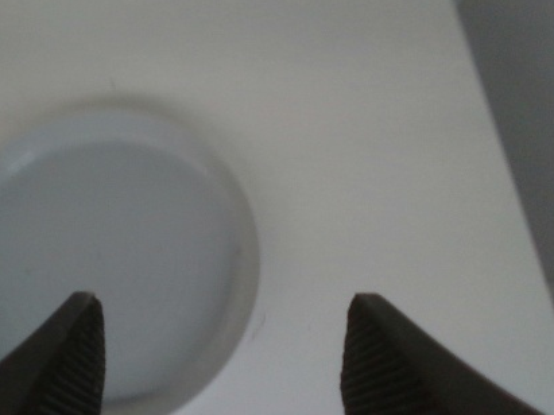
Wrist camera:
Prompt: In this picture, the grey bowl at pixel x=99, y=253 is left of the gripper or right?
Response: left

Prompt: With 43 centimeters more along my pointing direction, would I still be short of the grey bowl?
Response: no

